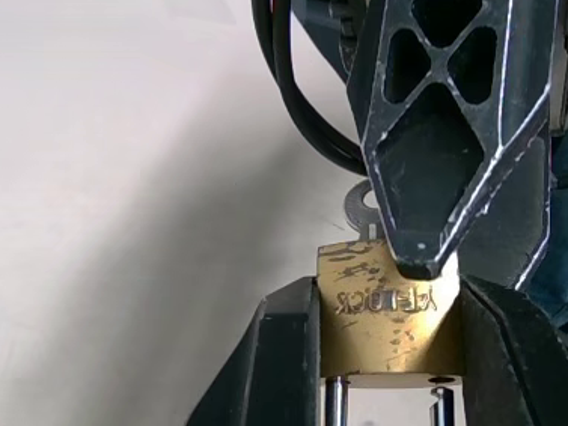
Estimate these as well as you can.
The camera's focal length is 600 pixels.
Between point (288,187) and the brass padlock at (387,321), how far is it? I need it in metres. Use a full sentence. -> Measured point to point, the brass padlock at (387,321) and point (288,187) are 0.282 m apart.
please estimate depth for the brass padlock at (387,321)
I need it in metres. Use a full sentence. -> The brass padlock at (387,321) is at a depth of 0.083 m.
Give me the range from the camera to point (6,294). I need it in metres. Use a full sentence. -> Point (6,294) has a depth from the camera of 0.252 m.
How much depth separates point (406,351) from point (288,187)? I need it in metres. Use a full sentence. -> Along the optical axis, point (288,187) is offset behind point (406,351) by 0.280 m.
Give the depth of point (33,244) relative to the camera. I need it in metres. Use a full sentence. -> Relative to the camera, point (33,244) sits at a depth of 0.276 m.
